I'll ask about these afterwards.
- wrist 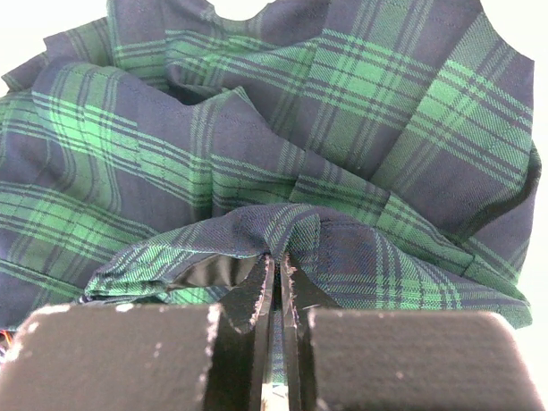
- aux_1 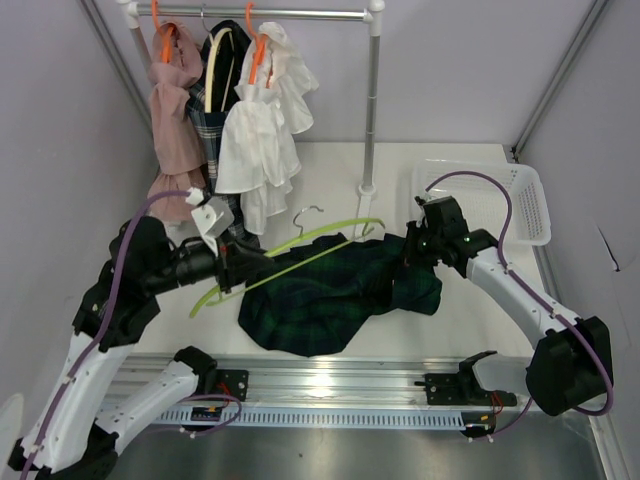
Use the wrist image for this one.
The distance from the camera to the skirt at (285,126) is 23.3 cm.
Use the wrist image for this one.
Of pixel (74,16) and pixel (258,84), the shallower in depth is pixel (258,84).
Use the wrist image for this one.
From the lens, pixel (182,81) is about 24.7 cm away.
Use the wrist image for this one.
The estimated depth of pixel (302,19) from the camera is 22.5 cm.
